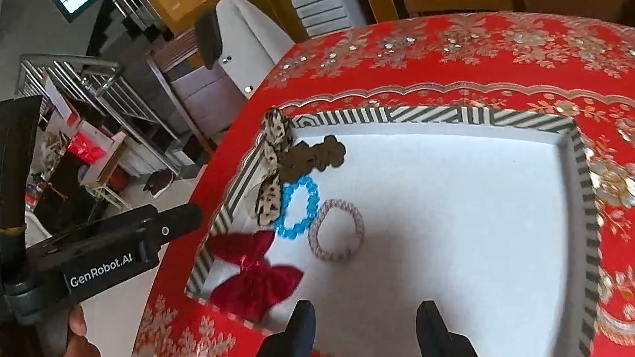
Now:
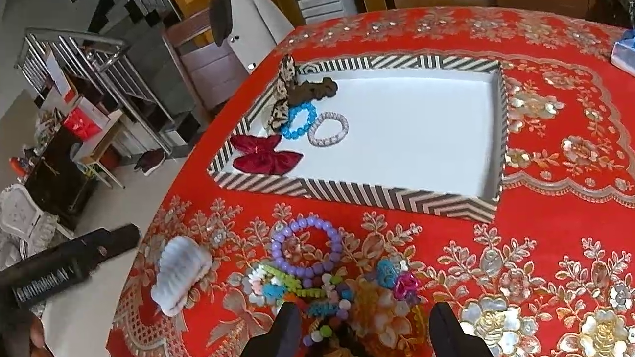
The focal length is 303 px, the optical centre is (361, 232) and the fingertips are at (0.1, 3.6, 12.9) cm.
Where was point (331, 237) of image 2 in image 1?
out of view
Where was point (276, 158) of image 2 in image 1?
[269, 279]
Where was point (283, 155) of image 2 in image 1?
[277, 274]
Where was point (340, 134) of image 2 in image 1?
[352, 244]
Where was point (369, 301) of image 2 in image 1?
out of view
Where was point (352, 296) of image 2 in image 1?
out of view
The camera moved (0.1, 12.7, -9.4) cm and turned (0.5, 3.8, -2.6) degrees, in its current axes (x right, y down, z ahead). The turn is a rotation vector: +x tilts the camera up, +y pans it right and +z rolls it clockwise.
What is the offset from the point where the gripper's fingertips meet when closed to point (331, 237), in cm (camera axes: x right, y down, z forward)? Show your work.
Same point in image 1: out of view, so can't triangulate
Depth: about 27.9 cm
Right of the camera = (x - centre x) * depth / focal length = (331 - 361) * 27.9 / 303 = -2.8 cm
Down from the camera = (y - centre y) * depth / focal length = (237 - 232) * 27.9 / 303 = 0.5 cm
From the fingertips = (right, down, depth) - fingertips = (-2.8, 0.5, 27.9) - (0.1, 3.6, 12.9) = (-2.9, -3.1, 15.0) cm
Would closing now pinch that exact spot? no
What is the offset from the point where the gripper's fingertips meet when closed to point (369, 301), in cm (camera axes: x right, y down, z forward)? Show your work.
Same point in image 1: out of view, so can't triangulate
Depth: about 24.3 cm
Right of the camera = (x - centre x) * depth / focal length = (369 - 361) * 24.3 / 303 = 0.6 cm
Down from the camera = (y - centre y) * depth / focal length = (301 - 232) * 24.3 / 303 = 5.5 cm
From the fingertips = (right, down, depth) - fingertips = (0.6, 5.5, 24.3) - (0.1, 3.6, 12.9) = (0.5, 1.9, 11.4) cm
Would closing now pinch that exact spot? no
